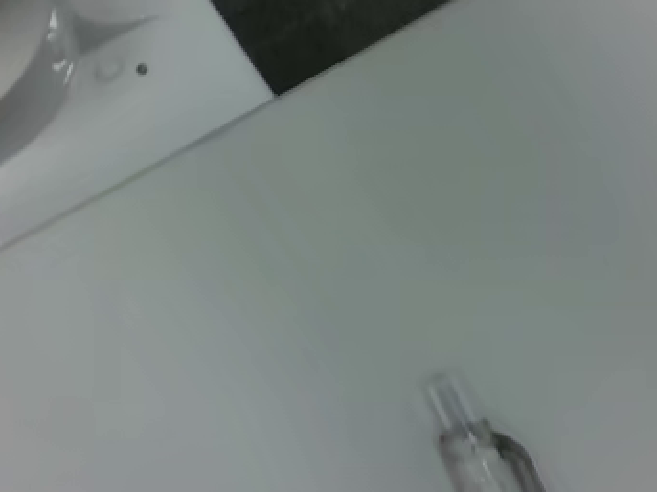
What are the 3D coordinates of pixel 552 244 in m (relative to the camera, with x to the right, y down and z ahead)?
(0.048, 0.000, 0.249)

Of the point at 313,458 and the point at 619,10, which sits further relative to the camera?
the point at 619,10

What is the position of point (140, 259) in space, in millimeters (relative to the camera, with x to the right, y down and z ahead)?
(-38, 3, 237)

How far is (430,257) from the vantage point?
0.245 metres

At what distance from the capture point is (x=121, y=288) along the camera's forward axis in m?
0.235

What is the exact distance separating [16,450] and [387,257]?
3.28 inches

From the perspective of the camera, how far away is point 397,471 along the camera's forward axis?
23.1 centimetres

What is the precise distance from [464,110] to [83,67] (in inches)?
22.85

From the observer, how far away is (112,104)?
2.594 feet

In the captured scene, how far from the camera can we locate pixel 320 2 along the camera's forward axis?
3.543 ft

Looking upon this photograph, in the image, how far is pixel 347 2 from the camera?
1083 millimetres

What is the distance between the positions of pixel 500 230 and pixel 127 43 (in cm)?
59.7

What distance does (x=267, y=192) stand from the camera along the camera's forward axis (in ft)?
0.802

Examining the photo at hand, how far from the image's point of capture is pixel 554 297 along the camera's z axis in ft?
0.806

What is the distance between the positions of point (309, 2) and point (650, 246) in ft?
2.826

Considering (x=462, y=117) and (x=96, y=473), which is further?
(x=462, y=117)

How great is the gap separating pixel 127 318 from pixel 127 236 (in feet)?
0.057

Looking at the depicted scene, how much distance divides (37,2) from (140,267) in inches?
19.60

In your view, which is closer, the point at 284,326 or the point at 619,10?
the point at 284,326

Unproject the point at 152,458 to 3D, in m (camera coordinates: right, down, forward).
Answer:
(-0.034, 0.041, 0.226)

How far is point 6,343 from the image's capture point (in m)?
0.229
